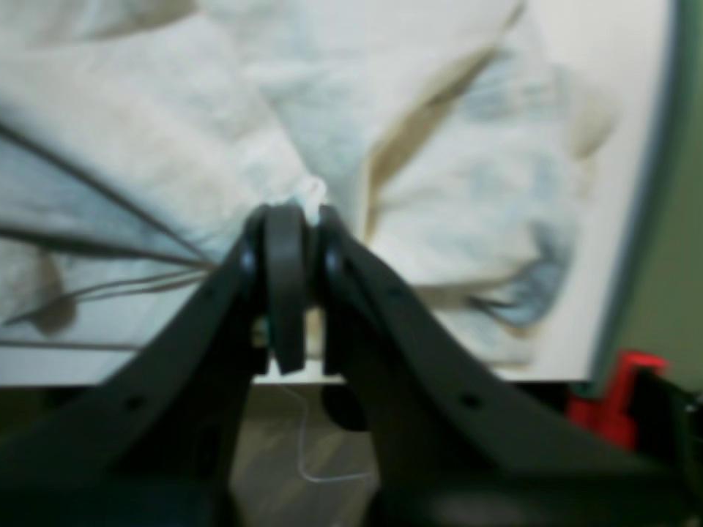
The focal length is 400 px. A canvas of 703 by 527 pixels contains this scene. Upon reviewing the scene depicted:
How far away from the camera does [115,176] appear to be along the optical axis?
106 mm

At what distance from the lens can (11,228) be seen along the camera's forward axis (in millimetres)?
104

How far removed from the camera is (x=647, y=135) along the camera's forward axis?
0.210 metres

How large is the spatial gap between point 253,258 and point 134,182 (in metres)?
0.046

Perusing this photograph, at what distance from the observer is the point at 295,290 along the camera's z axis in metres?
0.092

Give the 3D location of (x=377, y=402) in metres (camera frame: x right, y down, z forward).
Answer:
(0.005, 0.028, 0.083)

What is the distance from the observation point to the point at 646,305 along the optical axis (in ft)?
0.771

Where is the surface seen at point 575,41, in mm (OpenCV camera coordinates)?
(95, -96, 183)

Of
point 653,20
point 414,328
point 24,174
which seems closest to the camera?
point 414,328

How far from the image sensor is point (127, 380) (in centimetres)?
5.9

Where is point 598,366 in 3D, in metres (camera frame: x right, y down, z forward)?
(0.131, 0.055, 0.231)

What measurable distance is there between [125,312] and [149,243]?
1.15 inches

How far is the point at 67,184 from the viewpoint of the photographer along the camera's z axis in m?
0.107

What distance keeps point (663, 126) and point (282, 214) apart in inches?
8.29

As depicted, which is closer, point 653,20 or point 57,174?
point 57,174

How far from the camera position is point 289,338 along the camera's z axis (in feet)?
0.312

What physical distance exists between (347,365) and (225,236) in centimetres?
5.3

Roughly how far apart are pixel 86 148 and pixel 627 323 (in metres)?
0.262

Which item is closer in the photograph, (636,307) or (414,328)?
(414,328)

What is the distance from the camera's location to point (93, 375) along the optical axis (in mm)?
134

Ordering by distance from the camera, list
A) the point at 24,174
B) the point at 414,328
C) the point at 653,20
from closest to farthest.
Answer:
the point at 414,328 → the point at 24,174 → the point at 653,20

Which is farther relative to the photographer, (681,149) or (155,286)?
(681,149)
